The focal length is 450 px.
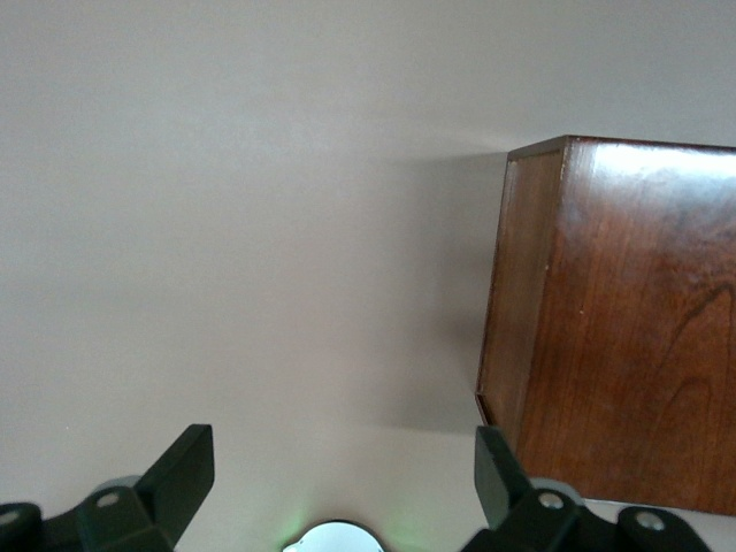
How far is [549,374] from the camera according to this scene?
1.354 feet

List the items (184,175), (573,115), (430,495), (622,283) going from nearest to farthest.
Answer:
(622,283) → (573,115) → (184,175) → (430,495)

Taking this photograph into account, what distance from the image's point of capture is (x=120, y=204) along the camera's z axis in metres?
0.62

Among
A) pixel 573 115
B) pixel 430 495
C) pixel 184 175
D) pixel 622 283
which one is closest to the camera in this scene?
pixel 622 283

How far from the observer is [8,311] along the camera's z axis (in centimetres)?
66.3

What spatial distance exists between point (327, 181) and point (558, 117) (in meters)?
0.31

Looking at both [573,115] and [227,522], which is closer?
[573,115]

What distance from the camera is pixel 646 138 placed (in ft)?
1.85

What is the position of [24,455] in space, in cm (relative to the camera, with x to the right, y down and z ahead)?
(-56.0, 28.2, 71.4)

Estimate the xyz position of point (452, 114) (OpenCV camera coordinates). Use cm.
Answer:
(10.4, -21.4, 57.1)

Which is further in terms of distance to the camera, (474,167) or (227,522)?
(227,522)

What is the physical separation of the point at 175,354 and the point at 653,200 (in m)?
0.63

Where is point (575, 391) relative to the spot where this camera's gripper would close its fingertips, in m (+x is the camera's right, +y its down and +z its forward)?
(0.201, 0.041, 0.250)

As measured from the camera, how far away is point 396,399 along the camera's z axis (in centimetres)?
65.7

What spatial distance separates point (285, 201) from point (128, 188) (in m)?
0.22

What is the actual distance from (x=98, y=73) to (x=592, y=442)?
0.74 meters

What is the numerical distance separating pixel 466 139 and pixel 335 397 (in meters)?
0.41

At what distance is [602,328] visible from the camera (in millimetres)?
401

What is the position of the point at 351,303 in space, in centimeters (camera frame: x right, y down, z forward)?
(-2.9, 3.1, 63.1)

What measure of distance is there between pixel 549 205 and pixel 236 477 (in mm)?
612

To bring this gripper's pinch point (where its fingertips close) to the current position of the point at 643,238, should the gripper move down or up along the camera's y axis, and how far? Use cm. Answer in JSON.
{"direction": "up", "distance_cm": 9.9}

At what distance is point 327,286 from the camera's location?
0.63 metres

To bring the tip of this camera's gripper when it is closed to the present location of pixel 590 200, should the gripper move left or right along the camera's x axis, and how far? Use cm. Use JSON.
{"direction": "right", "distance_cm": 19.7}

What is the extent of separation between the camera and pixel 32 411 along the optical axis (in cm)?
69.6

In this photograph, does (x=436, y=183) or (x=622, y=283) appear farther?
(x=436, y=183)

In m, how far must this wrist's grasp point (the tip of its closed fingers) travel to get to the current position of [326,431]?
0.54

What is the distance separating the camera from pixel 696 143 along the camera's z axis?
561mm
